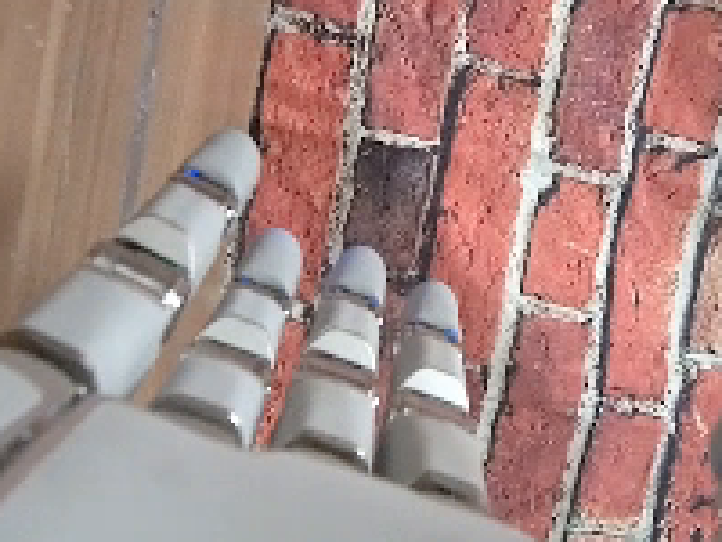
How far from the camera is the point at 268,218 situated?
561mm

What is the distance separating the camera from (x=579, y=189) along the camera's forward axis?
1.862 feet

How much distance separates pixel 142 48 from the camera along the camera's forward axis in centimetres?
27.5

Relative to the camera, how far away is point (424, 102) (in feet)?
1.808

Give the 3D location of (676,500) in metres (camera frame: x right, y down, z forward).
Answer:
(0.243, 0.162, 0.595)

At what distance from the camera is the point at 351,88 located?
54.9 centimetres

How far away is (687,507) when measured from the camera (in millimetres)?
596

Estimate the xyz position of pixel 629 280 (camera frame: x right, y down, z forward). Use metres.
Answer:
(0.202, 0.006, 0.580)

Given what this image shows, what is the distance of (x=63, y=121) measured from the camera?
0.727 feet

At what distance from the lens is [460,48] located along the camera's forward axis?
0.549 m

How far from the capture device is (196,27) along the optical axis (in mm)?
342

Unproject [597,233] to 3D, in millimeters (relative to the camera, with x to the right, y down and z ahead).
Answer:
(175, -26, 573)
